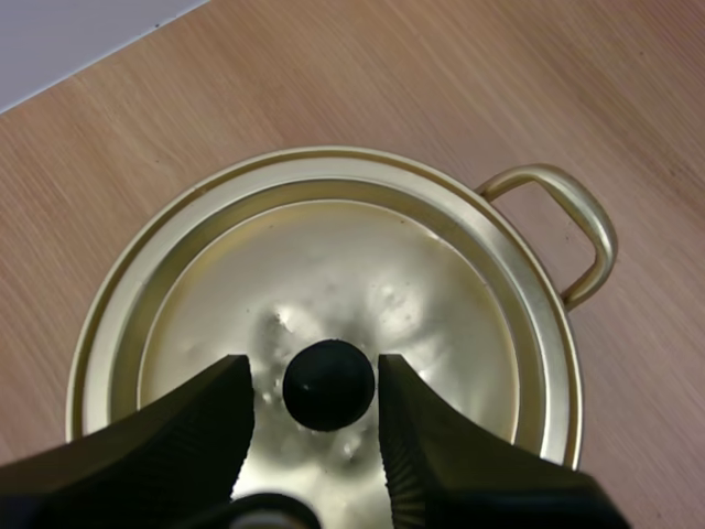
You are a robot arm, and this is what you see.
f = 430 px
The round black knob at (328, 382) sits 0.117 metres from the camera.
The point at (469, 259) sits 0.161 metres from the camera.
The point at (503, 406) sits 0.150 metres from the camera.
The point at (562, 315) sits 0.151 metres from the camera.
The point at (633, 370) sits 0.220 metres from the camera.
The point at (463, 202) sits 0.160 metres from the camera.
